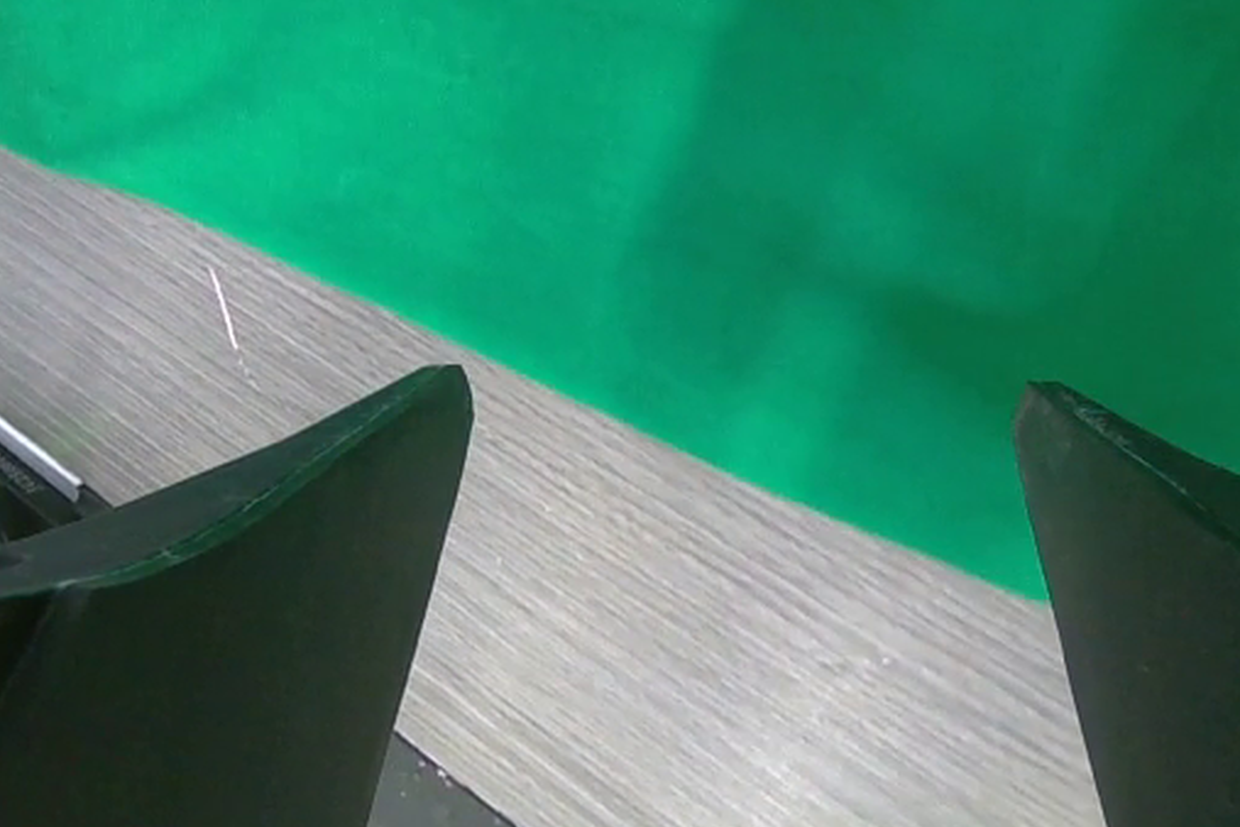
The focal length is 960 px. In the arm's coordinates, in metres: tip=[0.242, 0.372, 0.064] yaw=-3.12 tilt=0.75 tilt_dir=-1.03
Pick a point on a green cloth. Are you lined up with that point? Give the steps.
Green cloth: at (796, 72)
Spot straight below the gripper: (825, 337)
Gap right in the picture ≈ -0.005 m
Gap up in the picture ≈ 0.049 m
Picture right, in the arm's axes = (cos(yaw), sin(yaw)) = (cos(-3.12), sin(-3.12)) = (-1.000, -0.022)
Picture up, in the arm's axes = (-sin(yaw), cos(yaw)) = (0.022, -1.000)
Move = gap right × picture right + gap up × picture up = -0.005 × (-1.000, -0.022) + 0.049 × (0.022, -1.000) = (0.006, -0.049) m
Goal = tip + move = (0.242, 0.372) + (0.006, -0.049) = (0.248, 0.323) m
Length of the move = √(0.006² + (-0.049)²) = 0.049 m
Lined up (within 0.02 m)? 0.049 ≥ 0.02, so no
